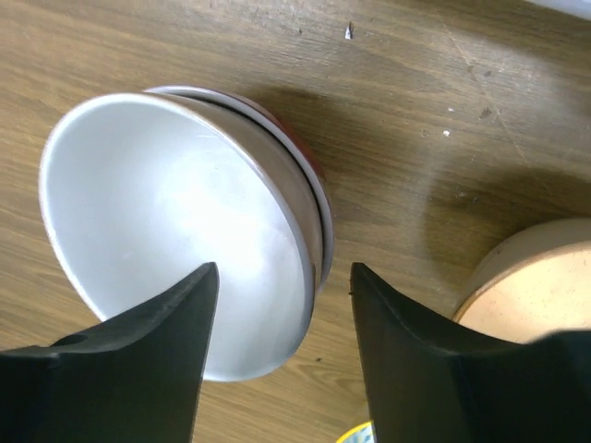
<question>How far into the scene is the spot at pixel (389, 380), counting from the camera (inches)? Just the number.</question>
<answer>3.4</answer>
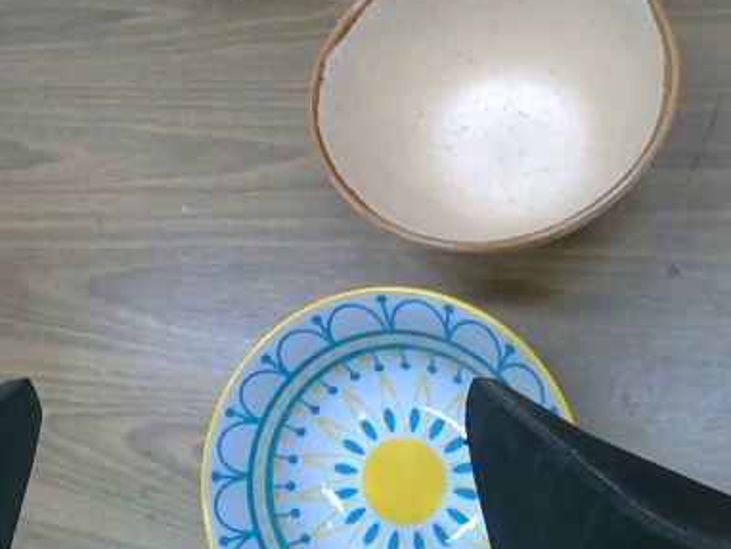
<question>How far into the scene is the spot at pixel (368, 0), counting from the camera (inches)? Just the number.</question>
<answer>10.6</answer>
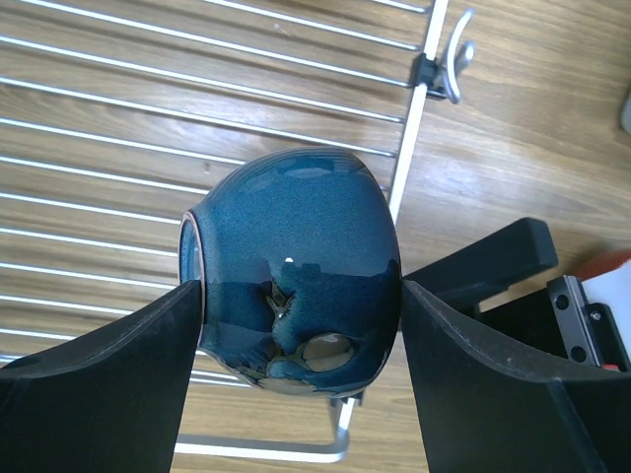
<question>How far into the scene is the spot at pixel (218, 251), counting from the camera (inches)? Just the number.</question>
<answer>5.6</answer>
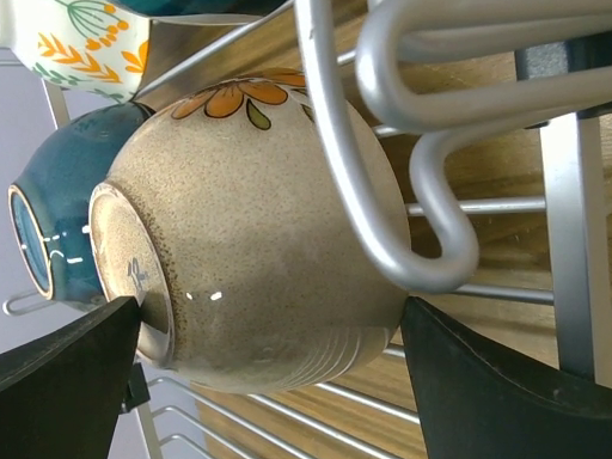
<question>How far into the scene is the spot at pixel (573, 318), counting from the camera (inches)? Just the number.</question>
<answer>3.4</answer>
